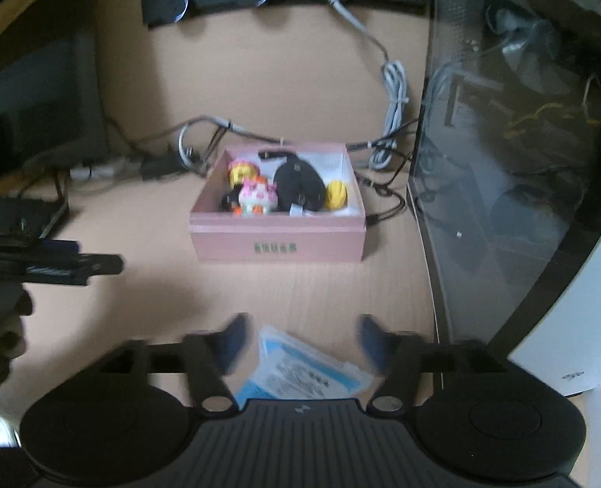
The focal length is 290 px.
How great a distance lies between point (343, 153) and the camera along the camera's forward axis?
0.430 m

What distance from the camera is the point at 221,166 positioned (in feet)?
1.325

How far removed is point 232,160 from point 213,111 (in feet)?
0.439

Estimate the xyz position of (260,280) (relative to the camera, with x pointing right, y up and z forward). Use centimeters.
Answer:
(-4.3, -3.9, 31.2)

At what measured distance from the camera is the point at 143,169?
491mm

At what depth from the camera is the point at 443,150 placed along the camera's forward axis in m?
0.279

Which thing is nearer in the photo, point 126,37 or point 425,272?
point 425,272

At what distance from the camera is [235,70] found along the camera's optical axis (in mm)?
427

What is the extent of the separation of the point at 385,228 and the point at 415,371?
1.064 feet

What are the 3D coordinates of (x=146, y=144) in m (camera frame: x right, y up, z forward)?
(-0.335, 0.219, 0.539)

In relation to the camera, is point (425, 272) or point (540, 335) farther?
point (425, 272)

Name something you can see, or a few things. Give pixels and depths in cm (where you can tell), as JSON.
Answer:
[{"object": "keyboard", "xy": [23, 218]}, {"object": "ball", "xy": [336, 194], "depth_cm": 39.4}, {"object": "desk", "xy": [298, 292], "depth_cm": 29.8}, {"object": "mouse", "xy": [298, 183], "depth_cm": 35.6}, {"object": "packet", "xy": [302, 369], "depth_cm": 23.1}, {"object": "box", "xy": [277, 241], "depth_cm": 30.9}]

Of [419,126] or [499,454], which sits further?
[419,126]

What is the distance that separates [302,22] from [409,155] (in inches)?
11.20

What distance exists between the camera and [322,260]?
1.069 feet

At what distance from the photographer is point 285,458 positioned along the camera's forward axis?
0.040 m

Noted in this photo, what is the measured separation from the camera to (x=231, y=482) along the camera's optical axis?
3.4 cm

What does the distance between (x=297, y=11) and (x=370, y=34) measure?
0.397 ft
